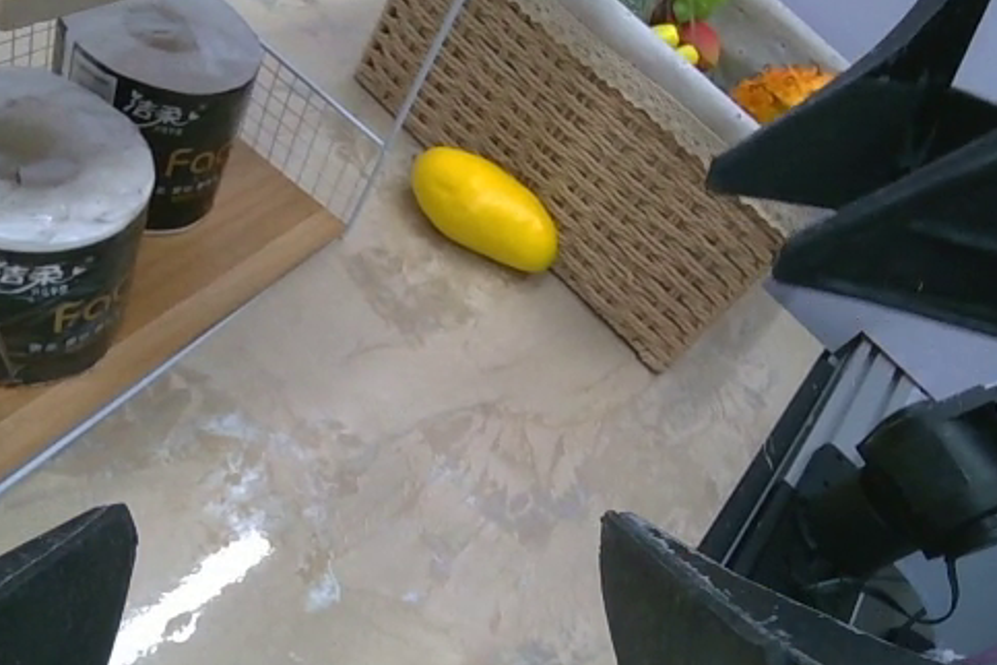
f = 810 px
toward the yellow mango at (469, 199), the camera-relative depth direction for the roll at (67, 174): farther
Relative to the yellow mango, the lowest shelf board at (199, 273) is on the left in the image.
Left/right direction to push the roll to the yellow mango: right.
